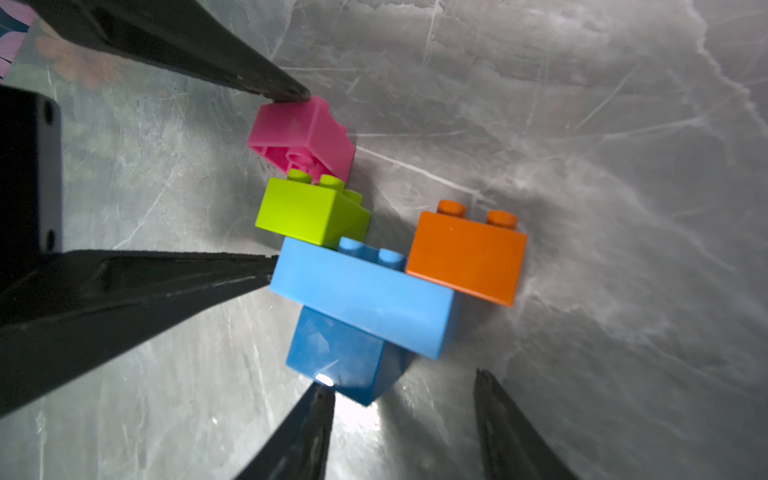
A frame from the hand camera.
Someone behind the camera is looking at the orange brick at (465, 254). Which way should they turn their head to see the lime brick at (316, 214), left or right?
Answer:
left
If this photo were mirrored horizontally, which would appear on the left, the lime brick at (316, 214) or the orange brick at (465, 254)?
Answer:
the orange brick
